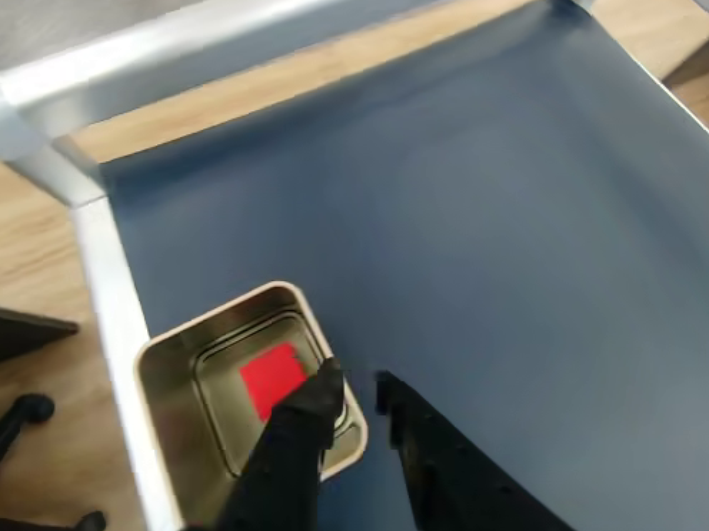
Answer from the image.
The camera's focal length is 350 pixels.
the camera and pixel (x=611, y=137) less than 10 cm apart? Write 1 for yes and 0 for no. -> 0
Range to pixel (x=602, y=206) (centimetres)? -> 24.3 cm
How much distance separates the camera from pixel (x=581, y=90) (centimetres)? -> 25.7 cm
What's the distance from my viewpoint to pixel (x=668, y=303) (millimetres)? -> 240 mm
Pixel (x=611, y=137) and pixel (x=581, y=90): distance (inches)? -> 1.5 in
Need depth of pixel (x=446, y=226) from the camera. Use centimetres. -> 22.5 cm
